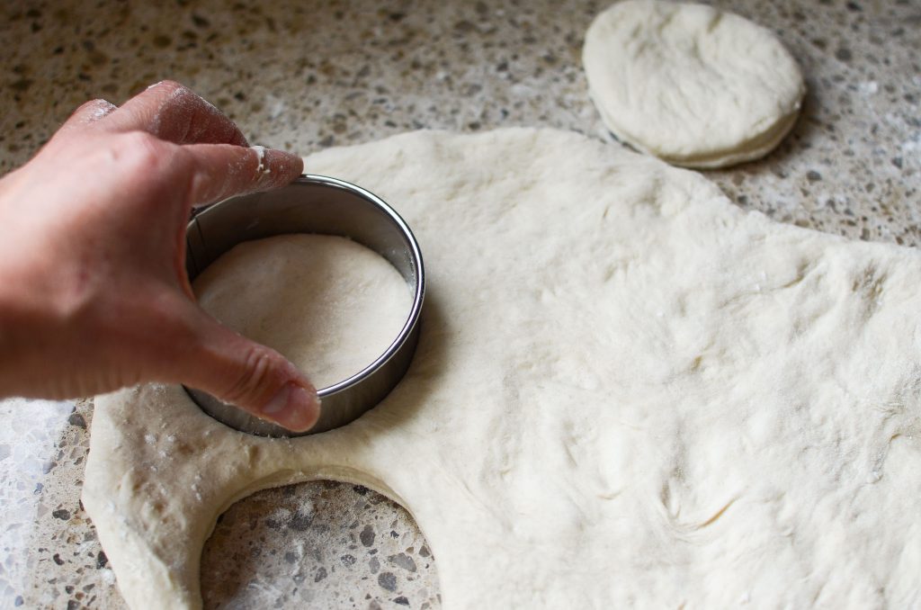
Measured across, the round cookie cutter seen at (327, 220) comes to 8.3 cm.
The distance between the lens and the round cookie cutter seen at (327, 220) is 44.7 cm.
